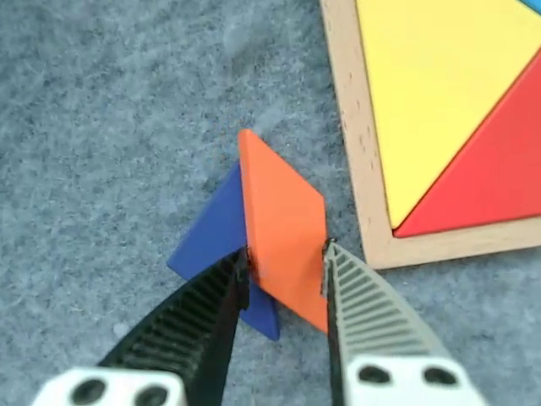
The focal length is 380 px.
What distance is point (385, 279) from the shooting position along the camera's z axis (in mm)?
129

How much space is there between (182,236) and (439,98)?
0.094 m

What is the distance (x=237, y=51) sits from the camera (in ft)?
0.398

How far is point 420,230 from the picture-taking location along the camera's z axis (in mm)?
116

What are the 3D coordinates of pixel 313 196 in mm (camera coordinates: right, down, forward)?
(14, -2, 121)

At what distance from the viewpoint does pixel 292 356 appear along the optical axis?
141mm

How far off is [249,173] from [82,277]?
8.1 cm

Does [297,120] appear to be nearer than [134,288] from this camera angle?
Yes

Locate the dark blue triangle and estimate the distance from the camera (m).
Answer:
(215, 240), 0.128 m

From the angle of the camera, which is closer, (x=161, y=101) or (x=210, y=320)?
(x=210, y=320)

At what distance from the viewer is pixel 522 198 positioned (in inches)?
4.35

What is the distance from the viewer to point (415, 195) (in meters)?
0.115

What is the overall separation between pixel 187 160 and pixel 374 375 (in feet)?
0.289

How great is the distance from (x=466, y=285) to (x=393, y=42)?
0.080 meters

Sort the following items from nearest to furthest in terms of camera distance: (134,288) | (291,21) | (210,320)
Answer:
(210,320) < (291,21) < (134,288)

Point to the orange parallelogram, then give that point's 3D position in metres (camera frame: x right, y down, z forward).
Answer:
(283, 228), at (0.004, 0.008, 0.120)

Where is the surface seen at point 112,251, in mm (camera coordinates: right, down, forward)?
(-59, 18, 141)

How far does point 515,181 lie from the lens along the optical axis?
0.110m

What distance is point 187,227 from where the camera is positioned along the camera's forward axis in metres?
0.136
